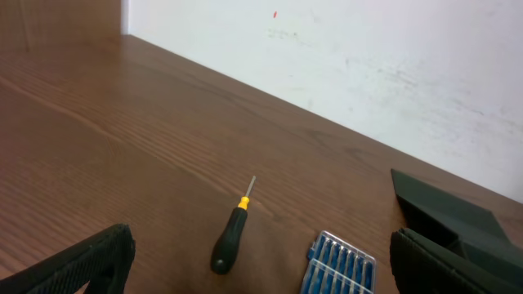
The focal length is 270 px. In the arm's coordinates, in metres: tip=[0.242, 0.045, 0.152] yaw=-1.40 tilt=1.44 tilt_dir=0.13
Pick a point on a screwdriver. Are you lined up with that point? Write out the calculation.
Screwdriver: at (231, 237)
Going straight down, the gripper lands: below the picture
Gap right in the picture ~ 0.013 m
Gap up in the picture ~ 0.110 m
Picture right, in the arm's axes = (cos(yaw), sin(yaw)) = (cos(-1.40), sin(-1.40)) = (0.170, -0.985)
Picture up, in the arm's axes = (-sin(yaw), cos(yaw)) = (0.985, 0.170)
Move = gap right * picture right + gap up * picture up = 0.013 * (0.170, -0.985) + 0.110 * (0.985, 0.170) = (0.111, 0.006) m
Goal = tip + move = (0.242, 0.045) + (0.111, 0.006) = (0.353, 0.051) m
Length of the move = sqrt(0.111**2 + 0.006**2) = 0.111 m
Lined up (within 0.02 m)? 0.111 >= 0.02, so no
